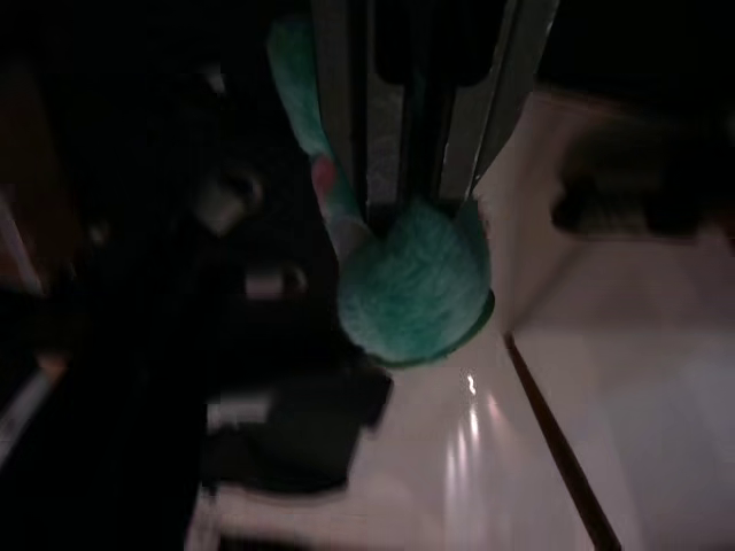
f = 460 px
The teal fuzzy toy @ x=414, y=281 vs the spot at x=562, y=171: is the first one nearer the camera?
yes
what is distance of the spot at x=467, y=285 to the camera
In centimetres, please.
around 9.5 cm
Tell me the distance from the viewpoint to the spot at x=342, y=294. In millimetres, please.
around 108 mm
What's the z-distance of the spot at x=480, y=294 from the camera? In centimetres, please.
around 10.0 cm
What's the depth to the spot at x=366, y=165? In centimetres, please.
around 8.0 cm
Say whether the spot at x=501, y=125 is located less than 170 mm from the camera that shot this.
yes
